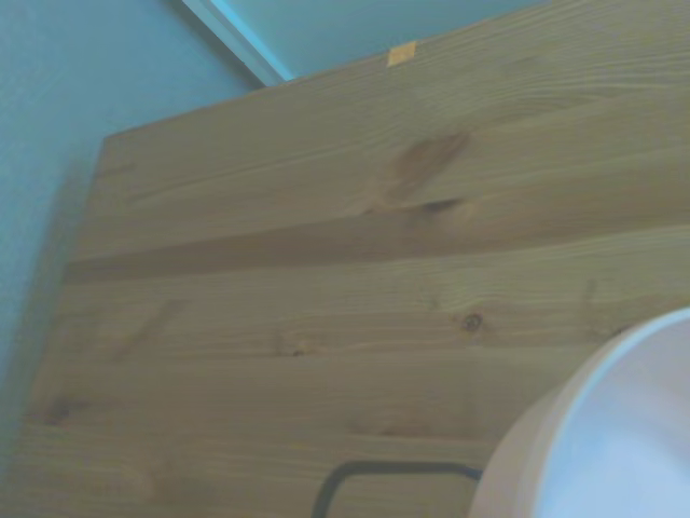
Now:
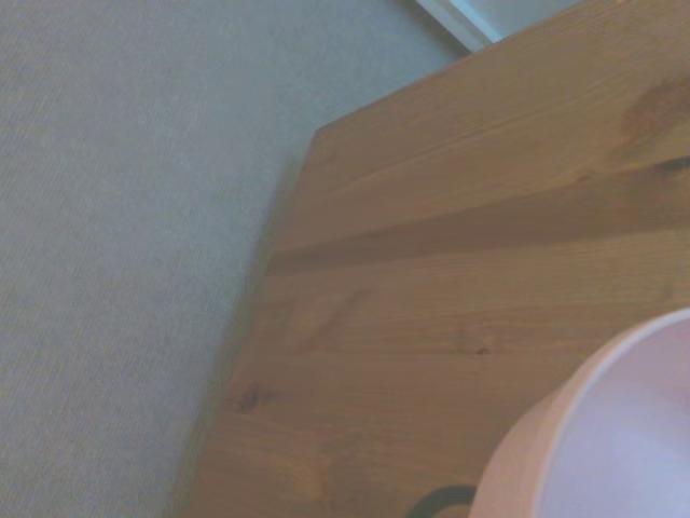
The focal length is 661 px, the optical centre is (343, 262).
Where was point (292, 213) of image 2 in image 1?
[87, 221]
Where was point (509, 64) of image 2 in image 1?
[301, 102]
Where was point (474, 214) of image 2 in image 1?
[281, 234]
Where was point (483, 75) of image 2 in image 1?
[278, 108]
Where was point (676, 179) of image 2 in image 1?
[438, 217]
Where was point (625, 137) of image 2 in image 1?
[400, 180]
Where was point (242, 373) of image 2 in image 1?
[44, 386]
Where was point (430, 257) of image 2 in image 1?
[243, 271]
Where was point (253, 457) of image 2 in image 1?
[70, 466]
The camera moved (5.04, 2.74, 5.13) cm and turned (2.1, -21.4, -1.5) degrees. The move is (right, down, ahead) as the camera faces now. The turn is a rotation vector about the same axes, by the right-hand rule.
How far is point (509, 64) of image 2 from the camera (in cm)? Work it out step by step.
Same point in image 1: (301, 102)
Lens distortion: small
Corrected for the turn = (301, 102) rotated by (-2.1, 21.4, 1.5) degrees = (558, 123)
Parallax in y = 123 - 64 = 59 px
Pixels from centre = 123 - 262 = -139 px
Depth = (focal length * move down - pixels from centre * move ahead) / parallax = (661 * 2.74 - (-139) * 5.13) / 59 = (1811.14 - (-713.07)) / 59 = 2524.21 / 59 = 42.8 cm
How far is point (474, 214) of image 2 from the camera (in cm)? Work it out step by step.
Same point in image 1: (281, 234)
Lens distortion: small
Corrected for the turn = (281, 234) rotated by (-2.1, 21.4, 1.5) degrees = (533, 260)
Parallax in x = 533 - 474 = 59 px
Pixels from centre = 533 - 343 = 190 px
Depth = (focal length * move right - pixels from centre * move ahead) / parallax = (661 * 5.04 - 190 * 5.13) / 59 = (3331.44 - 974.7) / 59 = 2356.74 / 59 = 39.9 cm
